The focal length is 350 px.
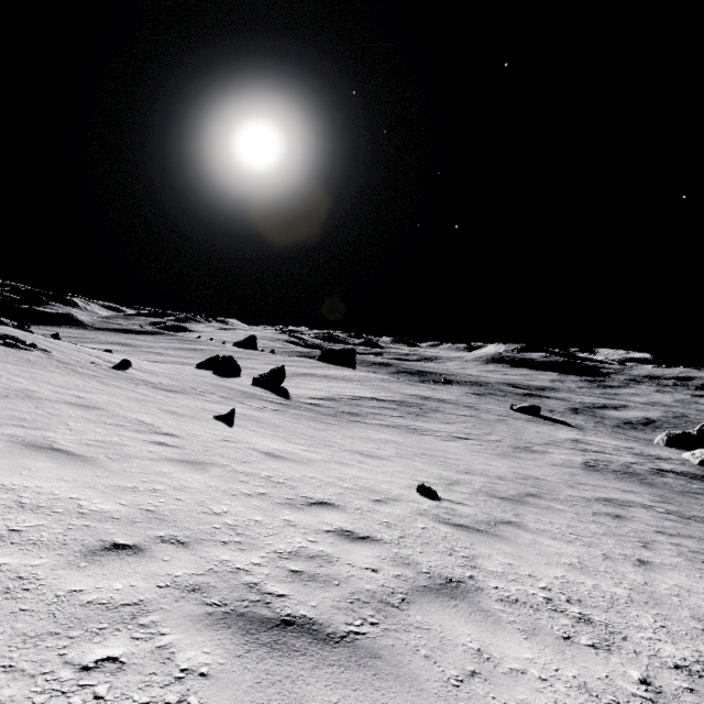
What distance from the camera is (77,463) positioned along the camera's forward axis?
418 centimetres

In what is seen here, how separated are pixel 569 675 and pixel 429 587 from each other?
113cm

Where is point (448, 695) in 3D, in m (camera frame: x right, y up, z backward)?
(0.54, -1.93, -1.97)

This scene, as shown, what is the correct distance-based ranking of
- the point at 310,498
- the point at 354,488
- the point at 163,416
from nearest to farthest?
the point at 310,498
the point at 354,488
the point at 163,416

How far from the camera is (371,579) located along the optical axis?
3.14 m

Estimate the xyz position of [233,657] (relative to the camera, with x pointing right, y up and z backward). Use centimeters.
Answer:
(-62, -159, -184)

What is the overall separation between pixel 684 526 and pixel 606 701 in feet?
36.5

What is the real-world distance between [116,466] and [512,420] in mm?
32652

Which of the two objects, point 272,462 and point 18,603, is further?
point 272,462

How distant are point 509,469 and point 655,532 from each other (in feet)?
18.1

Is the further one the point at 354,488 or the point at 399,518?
the point at 354,488

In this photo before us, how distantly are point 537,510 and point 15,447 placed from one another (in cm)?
988

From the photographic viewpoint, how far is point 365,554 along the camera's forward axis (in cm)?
363

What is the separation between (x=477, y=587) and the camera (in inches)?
138

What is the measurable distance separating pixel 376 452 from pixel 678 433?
46912 mm

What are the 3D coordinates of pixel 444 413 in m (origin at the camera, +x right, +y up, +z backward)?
(7.94, -5.22, -30.08)

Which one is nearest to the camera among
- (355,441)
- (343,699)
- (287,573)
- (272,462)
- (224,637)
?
(343,699)

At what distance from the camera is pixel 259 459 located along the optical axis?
708 centimetres

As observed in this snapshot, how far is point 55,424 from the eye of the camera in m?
5.87

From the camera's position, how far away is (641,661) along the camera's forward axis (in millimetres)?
2865

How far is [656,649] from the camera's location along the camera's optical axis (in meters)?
3.13

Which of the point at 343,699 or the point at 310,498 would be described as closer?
the point at 343,699

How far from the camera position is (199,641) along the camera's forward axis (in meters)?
1.88
